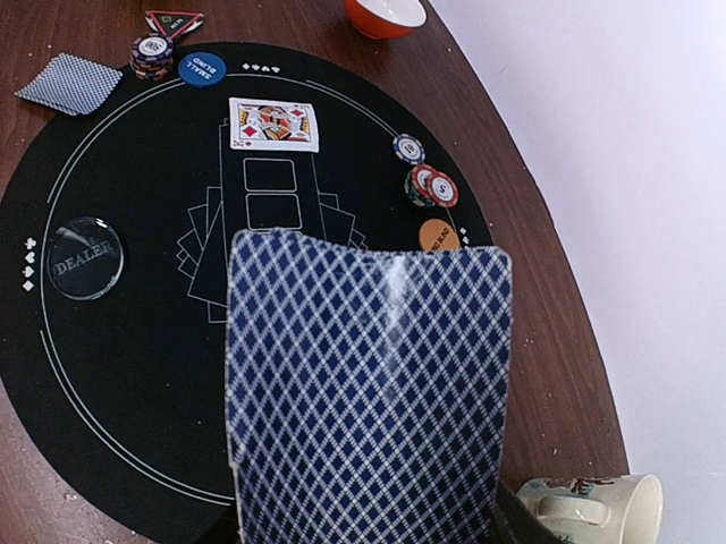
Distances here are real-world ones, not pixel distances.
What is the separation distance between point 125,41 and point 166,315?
0.952ft

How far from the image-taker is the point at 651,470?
412 mm

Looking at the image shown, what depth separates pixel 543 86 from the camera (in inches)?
18.50

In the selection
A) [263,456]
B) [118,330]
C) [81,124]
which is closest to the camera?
[263,456]

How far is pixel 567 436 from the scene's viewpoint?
1.292ft

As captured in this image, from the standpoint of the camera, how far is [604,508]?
225mm

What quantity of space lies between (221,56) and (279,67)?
0.209ft

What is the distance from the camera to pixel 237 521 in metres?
0.061

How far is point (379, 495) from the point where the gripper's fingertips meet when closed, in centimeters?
3.0

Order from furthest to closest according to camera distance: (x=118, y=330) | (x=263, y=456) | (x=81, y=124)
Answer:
(x=81, y=124) → (x=118, y=330) → (x=263, y=456)

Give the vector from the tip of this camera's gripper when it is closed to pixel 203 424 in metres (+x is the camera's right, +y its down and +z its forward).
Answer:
(-0.116, 0.053, 0.145)

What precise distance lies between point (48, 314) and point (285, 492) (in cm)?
25.6

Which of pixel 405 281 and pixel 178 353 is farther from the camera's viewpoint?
pixel 178 353

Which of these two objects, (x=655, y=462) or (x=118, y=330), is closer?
(x=118, y=330)

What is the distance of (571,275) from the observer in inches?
19.08

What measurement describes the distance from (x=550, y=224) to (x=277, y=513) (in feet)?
1.731

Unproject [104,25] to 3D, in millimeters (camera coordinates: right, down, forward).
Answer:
(-281, -260, 286)

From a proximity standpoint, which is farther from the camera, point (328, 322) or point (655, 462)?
point (655, 462)

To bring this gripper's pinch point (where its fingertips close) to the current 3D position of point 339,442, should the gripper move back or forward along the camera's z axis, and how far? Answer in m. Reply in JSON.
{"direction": "back", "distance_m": 0.027}

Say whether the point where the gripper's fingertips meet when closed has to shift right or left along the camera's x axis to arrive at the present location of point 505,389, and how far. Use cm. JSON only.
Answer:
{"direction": "right", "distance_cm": 2.5}

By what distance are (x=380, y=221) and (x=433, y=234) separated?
0.191ft

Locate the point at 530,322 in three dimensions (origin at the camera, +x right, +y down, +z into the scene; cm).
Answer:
(18.8, 6.2, 41.6)

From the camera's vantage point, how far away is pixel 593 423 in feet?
1.393

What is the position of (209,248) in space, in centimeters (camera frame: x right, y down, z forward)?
(-12.2, -1.6, 27.8)

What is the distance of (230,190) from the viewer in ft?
0.982

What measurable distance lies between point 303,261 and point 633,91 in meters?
0.508

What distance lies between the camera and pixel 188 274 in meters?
0.265
